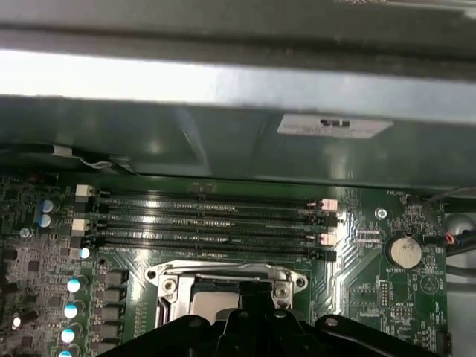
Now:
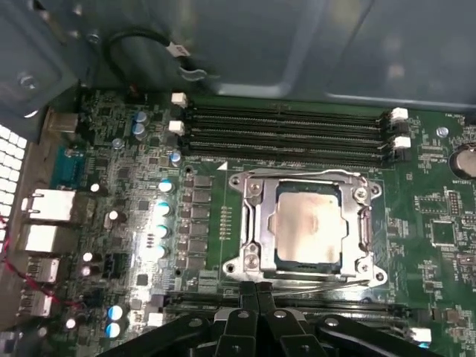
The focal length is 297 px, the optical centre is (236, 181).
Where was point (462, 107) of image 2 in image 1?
[404, 186]
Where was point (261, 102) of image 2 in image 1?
[182, 182]
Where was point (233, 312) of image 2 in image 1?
on the gripper
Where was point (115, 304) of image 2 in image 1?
out of view
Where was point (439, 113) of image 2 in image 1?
[381, 190]
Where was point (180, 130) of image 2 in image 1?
[84, 229]
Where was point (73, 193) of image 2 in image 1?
out of view
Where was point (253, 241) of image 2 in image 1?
hidden
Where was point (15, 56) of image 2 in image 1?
out of view
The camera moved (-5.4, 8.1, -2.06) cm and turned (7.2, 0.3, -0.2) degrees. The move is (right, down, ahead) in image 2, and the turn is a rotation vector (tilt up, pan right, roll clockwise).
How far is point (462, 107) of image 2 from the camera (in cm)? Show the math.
Same point in image 1: (404, 186)
Lens distortion: small
Without the rotation = (404, 186) rotated by (-7.2, -0.3, 0.2) degrees = (404, 224)
Shift in y = 224 − 107 = 117 px
Pixels from centre = 224 − 181 = 43 px
Depth = (focal length × move down − pixels from centre × move ahead) / shift = (297 × 8.1 − 43 × (-2.06)) / 117 = (2405.7 − (-88.58)) / 117 = 2494.28 / 117 = 21.3 cm
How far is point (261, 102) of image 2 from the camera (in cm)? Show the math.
Same point in image 1: (182, 182)
Lens distortion: small
Without the rotation = (182, 182) rotated by (-7.2, -0.3, 0.2) degrees = (180, 219)
Shift in y = 219 − 102 = 117 px
Pixels from centre = 219 − 181 = 38 px
Depth = (focal length × move down − pixels from centre × move ahead) / shift = (297 × 8.1 − 38 × (-2.06)) / 117 = (2405.7 − (-78.28)) / 117 = 2483.98 / 117 = 21.2 cm
